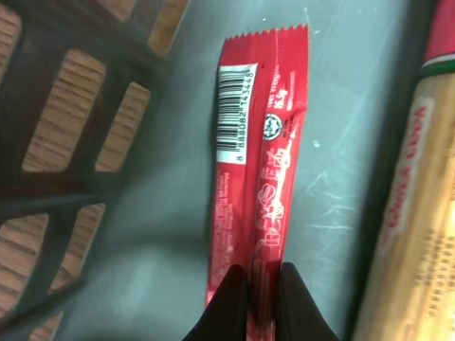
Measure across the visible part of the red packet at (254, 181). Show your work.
Actual size ≈ 2.5 cm
Edges: (216, 179), (292, 184)
Size in pixels = √((292 - 216)² + (184 - 179)²) = 76 px
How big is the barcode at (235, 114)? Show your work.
Actual size ≈ 3.0 cm
Edges: (233, 163), (238, 65)
Size in pixels = √((238 - 233)² + (163 - 65)²) = 98 px
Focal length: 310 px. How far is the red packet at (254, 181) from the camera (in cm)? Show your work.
Distance from the camera = focal length · actual size / size in pixels = 310 · 2.5 / 76 = 10.2 cm
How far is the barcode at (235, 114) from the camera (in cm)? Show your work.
Distance from the camera = focal length · actual size / size in pixels = 310 · 3.0 / 98 = 9.5 cm
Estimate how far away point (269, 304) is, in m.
0.069
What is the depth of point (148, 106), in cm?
9.1
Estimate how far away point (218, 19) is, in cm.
9.5
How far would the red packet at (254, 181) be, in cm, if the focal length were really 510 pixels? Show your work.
Distance from the camera = focal length · actual size / size in pixels = 510 · 2.5 / 76 = 16.8 cm
